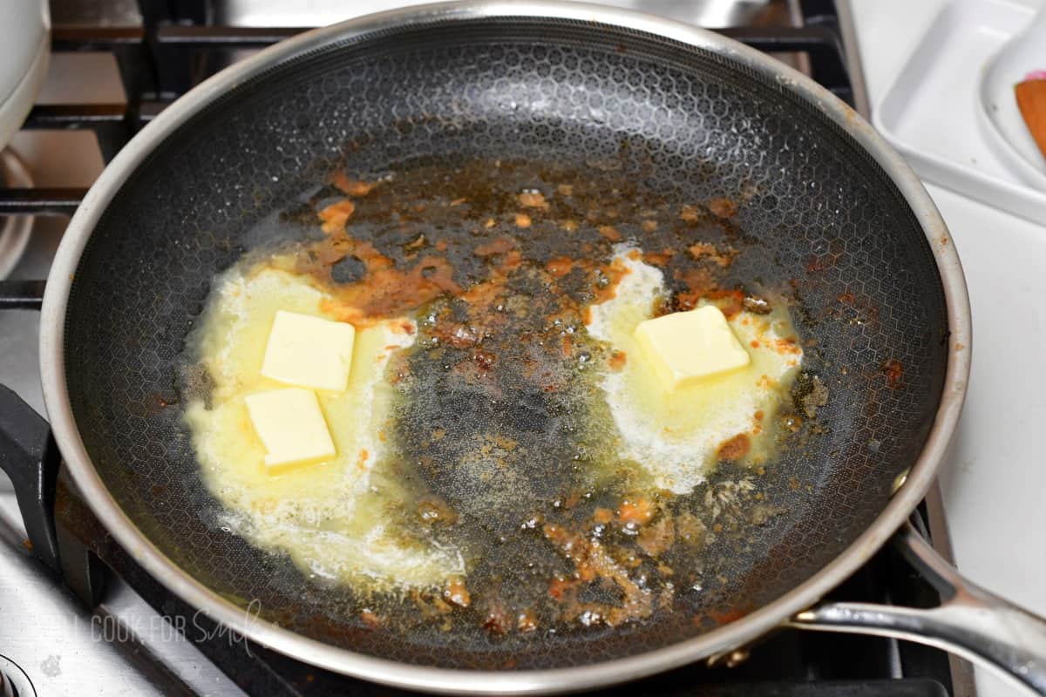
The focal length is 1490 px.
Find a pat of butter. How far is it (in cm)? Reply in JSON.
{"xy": [689, 346], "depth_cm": 49.6}
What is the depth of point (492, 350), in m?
0.514
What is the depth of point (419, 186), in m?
0.560
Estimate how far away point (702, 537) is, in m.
0.472
